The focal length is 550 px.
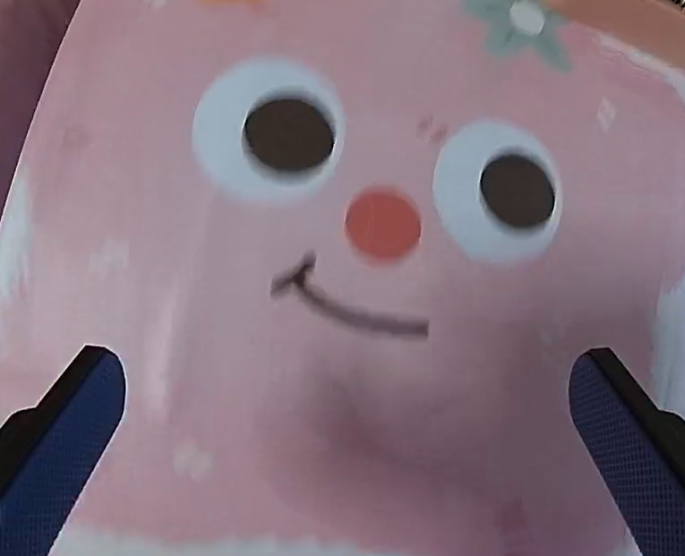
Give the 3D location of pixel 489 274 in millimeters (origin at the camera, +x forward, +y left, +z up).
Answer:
(248, -67, 1)

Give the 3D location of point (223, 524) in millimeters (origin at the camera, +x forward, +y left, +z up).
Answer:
(217, 50, -107)

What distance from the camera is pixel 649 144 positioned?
273mm

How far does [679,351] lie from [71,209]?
0.314 meters

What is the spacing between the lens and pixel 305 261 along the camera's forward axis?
0.236 meters

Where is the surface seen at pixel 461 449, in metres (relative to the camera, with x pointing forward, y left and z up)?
(0.237, -0.053, -0.078)

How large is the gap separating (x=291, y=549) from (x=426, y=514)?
0.200 feet

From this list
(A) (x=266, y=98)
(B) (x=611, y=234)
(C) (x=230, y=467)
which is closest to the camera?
(C) (x=230, y=467)

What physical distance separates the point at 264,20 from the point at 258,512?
22.7 centimetres

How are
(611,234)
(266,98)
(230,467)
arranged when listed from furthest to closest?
(611,234), (266,98), (230,467)

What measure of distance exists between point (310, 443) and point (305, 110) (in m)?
0.148

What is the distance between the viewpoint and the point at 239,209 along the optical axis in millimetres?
234

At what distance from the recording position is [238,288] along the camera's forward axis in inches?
9.05

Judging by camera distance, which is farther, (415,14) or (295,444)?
(415,14)

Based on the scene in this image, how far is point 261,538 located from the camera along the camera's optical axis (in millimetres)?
219

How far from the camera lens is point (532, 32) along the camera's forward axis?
26.9 centimetres

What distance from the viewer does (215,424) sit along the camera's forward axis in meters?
0.222

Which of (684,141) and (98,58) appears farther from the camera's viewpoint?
(684,141)

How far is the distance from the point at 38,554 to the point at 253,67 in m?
0.222

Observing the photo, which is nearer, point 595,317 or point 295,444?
point 295,444

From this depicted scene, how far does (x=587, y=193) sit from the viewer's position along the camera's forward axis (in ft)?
0.858

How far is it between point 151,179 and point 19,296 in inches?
3.18

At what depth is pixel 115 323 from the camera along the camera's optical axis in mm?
220
